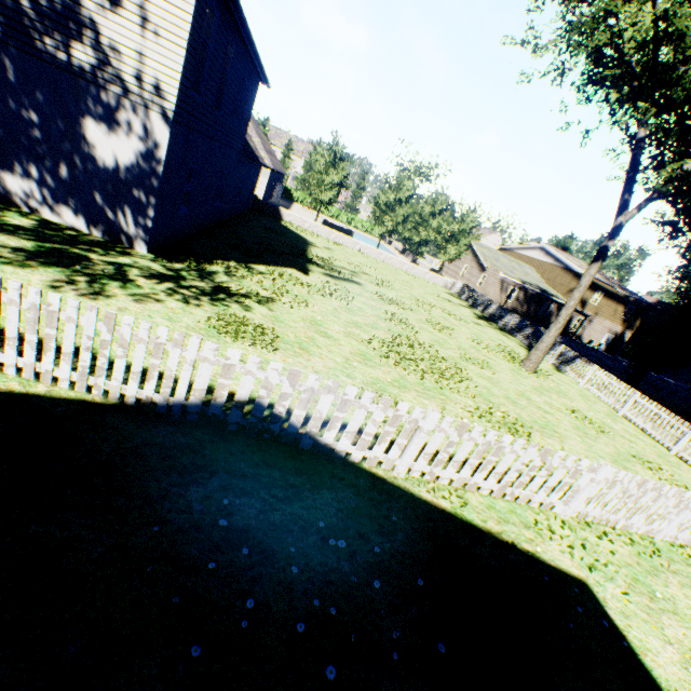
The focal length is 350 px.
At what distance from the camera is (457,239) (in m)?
34.5

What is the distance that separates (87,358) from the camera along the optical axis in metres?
4.25

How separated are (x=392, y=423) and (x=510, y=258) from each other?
48.0 m

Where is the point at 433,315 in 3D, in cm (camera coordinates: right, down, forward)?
(482, -163, 1894)

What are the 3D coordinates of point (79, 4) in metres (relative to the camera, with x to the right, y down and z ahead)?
(-5.82, -7.45, 7.56)

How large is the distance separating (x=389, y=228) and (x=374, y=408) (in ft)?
98.3

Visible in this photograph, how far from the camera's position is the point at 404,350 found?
37.0 feet

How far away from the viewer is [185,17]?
7.82 metres

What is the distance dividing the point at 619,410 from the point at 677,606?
12.7 meters

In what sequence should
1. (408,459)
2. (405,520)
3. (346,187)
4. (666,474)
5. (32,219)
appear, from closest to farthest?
(405,520) → (408,459) → (32,219) → (666,474) → (346,187)

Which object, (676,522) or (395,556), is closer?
(395,556)

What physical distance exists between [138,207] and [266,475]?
8.54m

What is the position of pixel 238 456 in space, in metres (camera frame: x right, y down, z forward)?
(-1.44, 1.48, 4.62)

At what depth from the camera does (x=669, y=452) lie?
13.5 meters

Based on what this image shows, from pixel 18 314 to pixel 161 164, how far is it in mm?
6714

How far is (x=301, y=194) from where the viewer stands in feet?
192

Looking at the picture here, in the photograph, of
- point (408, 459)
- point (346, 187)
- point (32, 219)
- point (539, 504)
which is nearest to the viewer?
point (408, 459)

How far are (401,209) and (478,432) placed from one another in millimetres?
30456

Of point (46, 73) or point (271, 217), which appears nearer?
point (46, 73)

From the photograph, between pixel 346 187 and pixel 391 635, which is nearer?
pixel 391 635

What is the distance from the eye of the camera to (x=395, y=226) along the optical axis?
32250 mm

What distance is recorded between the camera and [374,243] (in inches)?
2226

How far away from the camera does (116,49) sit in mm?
7926
